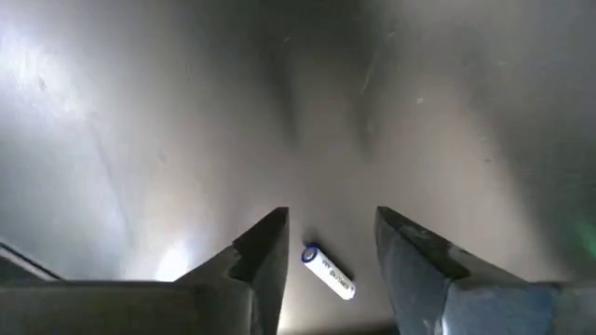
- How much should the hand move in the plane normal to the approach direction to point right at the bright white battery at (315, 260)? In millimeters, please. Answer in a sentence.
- Shift 3 millimetres left and 46 millimetres down.
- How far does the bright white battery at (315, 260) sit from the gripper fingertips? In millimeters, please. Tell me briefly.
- approx 60 millimetres
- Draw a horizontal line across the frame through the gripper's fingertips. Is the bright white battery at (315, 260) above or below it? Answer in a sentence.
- In the frame, the bright white battery at (315, 260) is below the gripper's fingertips.
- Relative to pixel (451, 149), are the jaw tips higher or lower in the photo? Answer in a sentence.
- The jaw tips are lower in the photo.
